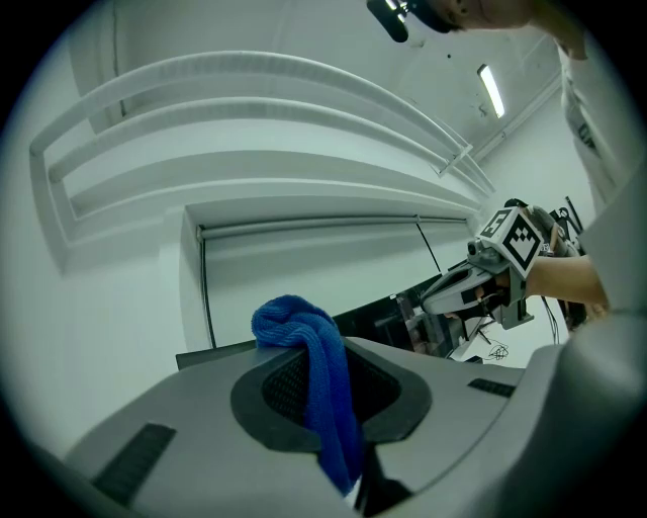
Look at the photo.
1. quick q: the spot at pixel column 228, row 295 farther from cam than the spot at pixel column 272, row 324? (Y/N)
Y.
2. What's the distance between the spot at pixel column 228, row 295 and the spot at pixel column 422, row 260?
143.3 cm.
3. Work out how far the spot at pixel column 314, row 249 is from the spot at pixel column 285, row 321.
81.6 cm.
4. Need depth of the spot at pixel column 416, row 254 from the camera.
121.0 cm.
